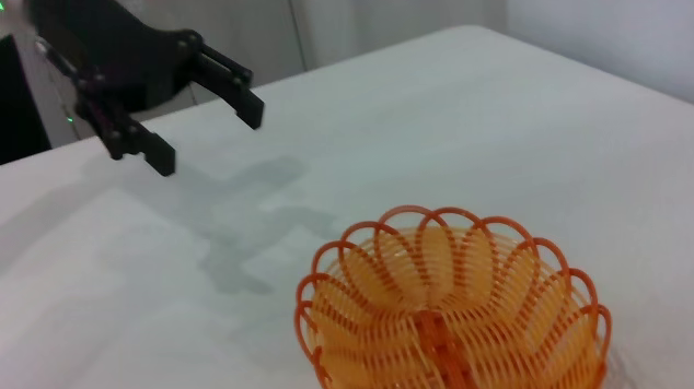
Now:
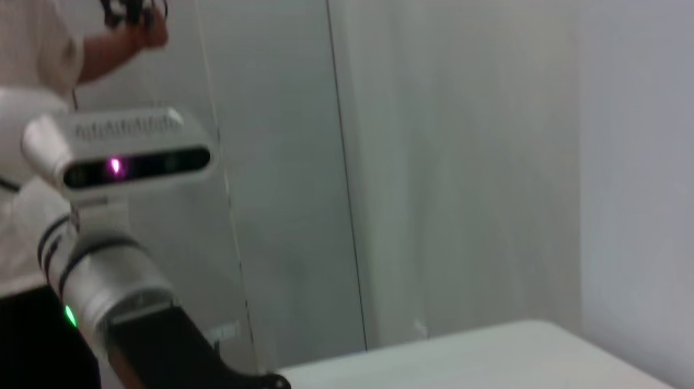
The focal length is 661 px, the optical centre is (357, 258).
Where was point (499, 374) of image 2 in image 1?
[428, 72]
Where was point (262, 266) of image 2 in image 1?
[189, 13]
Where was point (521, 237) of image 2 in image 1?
out of view
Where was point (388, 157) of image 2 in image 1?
out of view
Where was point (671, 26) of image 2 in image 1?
out of view
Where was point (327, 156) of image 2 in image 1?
out of view
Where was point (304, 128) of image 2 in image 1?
out of view
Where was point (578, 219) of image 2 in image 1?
out of view
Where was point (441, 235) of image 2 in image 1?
out of view
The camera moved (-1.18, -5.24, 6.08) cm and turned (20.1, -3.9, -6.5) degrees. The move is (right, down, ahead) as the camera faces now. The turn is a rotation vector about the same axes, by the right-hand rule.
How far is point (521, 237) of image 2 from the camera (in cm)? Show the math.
Match in image 1: out of view, so can't triangulate
Estimated depth ~ 95.5 cm
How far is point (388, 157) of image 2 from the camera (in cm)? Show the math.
Match in image 1: out of view, so can't triangulate
Estimated depth ~ 139.3 cm
